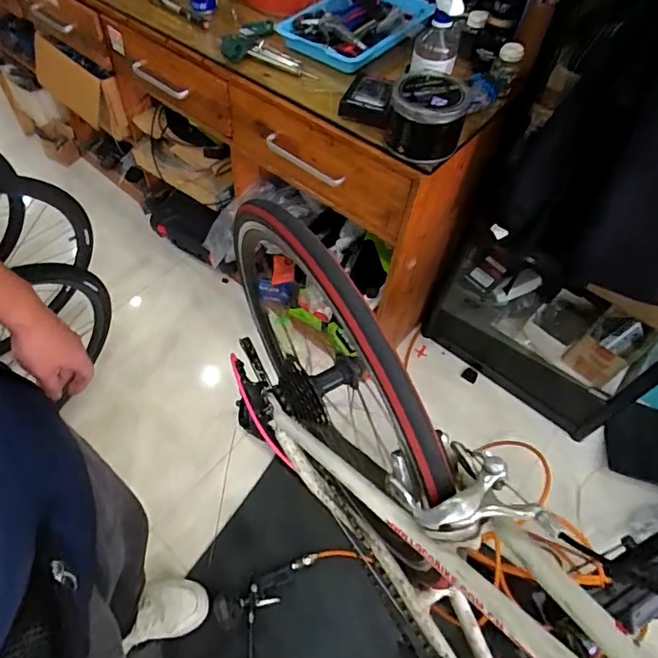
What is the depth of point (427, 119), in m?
0.805
